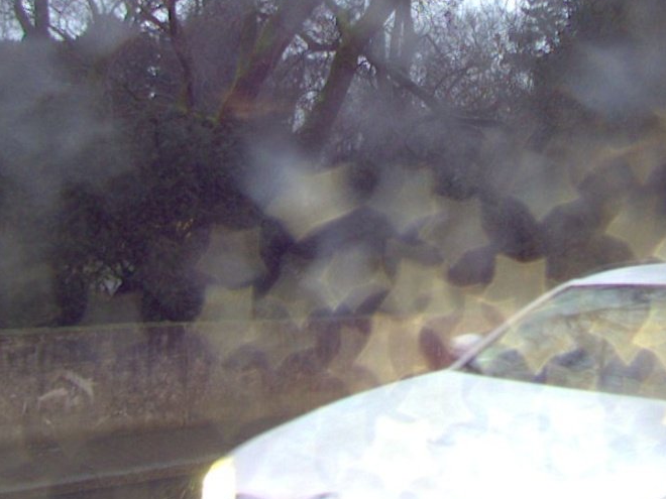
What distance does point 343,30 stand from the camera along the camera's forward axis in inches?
479

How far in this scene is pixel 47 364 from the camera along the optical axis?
7.07 metres

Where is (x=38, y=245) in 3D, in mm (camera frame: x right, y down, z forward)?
(-2540, -33, 8624)

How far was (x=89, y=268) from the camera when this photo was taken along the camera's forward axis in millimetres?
8889

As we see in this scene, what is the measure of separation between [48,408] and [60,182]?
9.09 feet

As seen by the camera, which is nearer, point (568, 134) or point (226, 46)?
point (226, 46)

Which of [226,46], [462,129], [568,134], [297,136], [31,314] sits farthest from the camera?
[462,129]

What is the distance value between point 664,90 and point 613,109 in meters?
0.83

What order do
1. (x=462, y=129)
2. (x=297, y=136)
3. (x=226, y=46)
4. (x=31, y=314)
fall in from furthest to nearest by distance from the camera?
(x=462, y=129) → (x=297, y=136) → (x=226, y=46) → (x=31, y=314)

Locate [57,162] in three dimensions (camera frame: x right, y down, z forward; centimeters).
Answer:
(-246, -74, 887)

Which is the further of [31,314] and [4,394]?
[31,314]

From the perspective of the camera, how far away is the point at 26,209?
8609 millimetres

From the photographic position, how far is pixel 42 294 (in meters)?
8.81

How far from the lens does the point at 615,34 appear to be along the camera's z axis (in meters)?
15.6

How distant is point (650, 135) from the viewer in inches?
565

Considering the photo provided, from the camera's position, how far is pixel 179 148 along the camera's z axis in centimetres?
949

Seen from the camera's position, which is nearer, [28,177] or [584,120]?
[28,177]

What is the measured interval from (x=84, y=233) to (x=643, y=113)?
351 inches

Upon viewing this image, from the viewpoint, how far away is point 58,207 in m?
8.73

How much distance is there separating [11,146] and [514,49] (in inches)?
590

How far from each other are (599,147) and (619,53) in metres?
1.46

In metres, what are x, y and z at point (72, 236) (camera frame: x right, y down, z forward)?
(-2.27, -0.11, 8.69)

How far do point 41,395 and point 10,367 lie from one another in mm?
317
